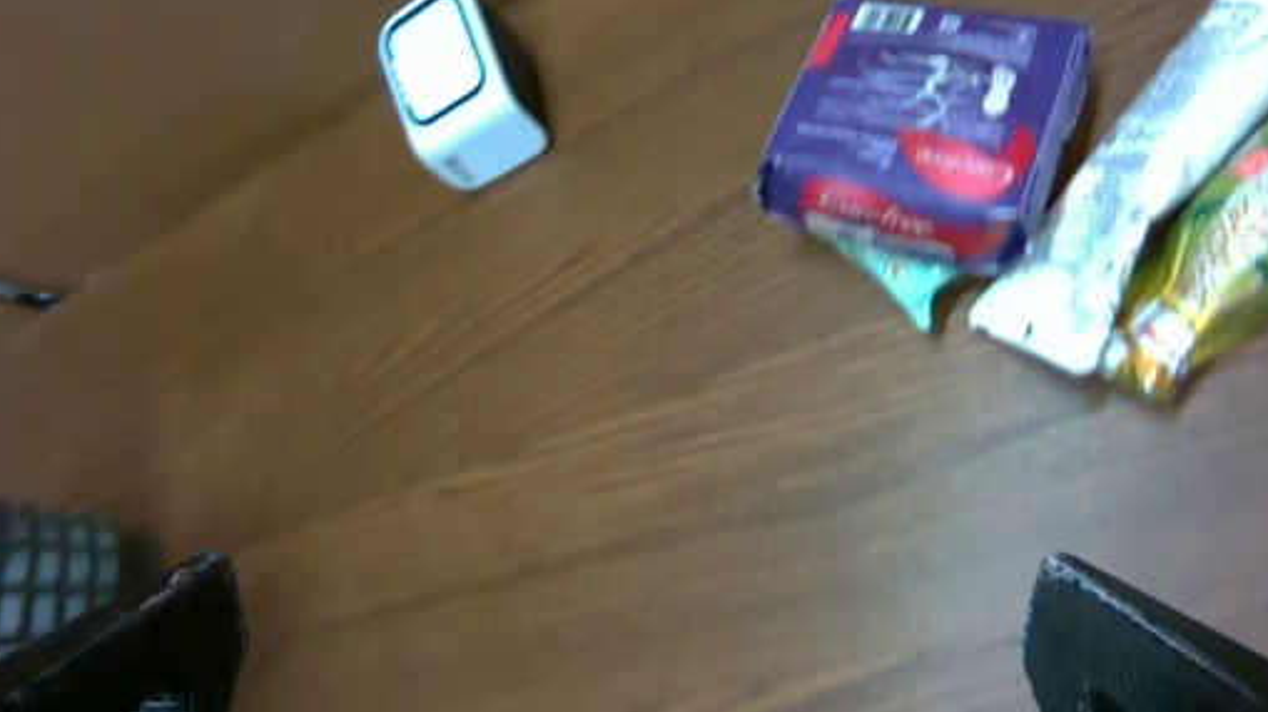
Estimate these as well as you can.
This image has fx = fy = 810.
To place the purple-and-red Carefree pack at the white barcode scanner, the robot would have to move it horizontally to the left in the image.
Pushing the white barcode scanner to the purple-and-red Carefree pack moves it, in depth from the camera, closer
